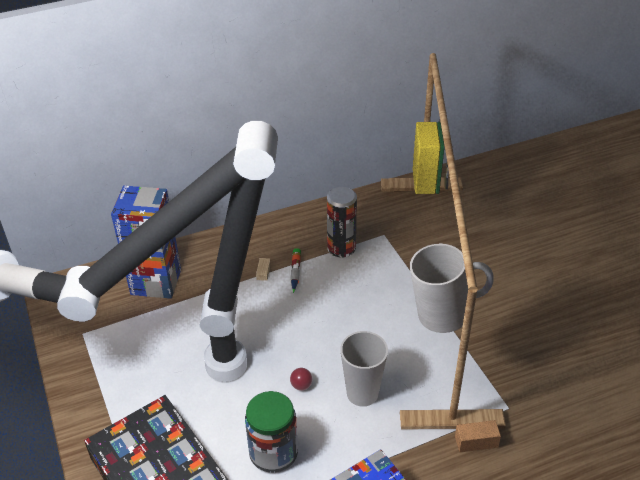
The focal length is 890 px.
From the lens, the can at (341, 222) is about 5.1 feet away.
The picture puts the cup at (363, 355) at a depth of 4.6 feet.
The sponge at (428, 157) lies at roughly 4.7 feet from the camera.
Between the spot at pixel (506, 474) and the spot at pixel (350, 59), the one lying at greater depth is the spot at pixel (350, 59).
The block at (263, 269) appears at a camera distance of 5.2 feet.
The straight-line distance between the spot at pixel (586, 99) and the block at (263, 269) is 3.2 feet.
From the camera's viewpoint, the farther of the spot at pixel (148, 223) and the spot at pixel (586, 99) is the spot at pixel (586, 99).
